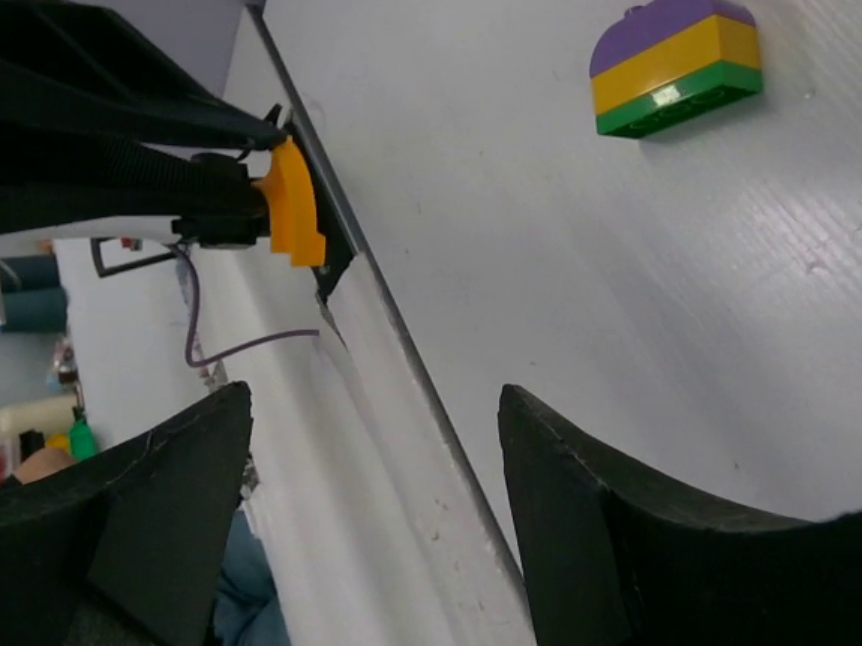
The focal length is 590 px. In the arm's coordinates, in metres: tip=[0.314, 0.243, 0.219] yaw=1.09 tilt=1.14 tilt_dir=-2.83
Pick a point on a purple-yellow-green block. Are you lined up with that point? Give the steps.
Purple-yellow-green block: pixel (679, 59)
Where the gripper would land if lowered vertically: (781, 318)
Error right in the image ≈ -0.035 m
Error up in the image ≈ 0.111 m
Image right, in the arm's axes = (cos(yaw), sin(yaw)) = (cos(1.09), sin(1.09)) = (0.462, 0.887)
Image up, in the arm's axes = (-sin(yaw), cos(yaw)) = (-0.887, 0.462)
Move = error right × image right + error up × image up = -0.035 × (0.462, 0.887) + 0.111 × (-0.887, 0.462) = (-0.115, 0.020) m
Goal = tip + move = (0.314, 0.243) + (-0.115, 0.020) = (0.199, 0.263) m
Length of the move = √((-0.115)² + 0.020²) = 0.117 m
Lined up (within 0.02 m)? 0.117 ≥ 0.02, so no
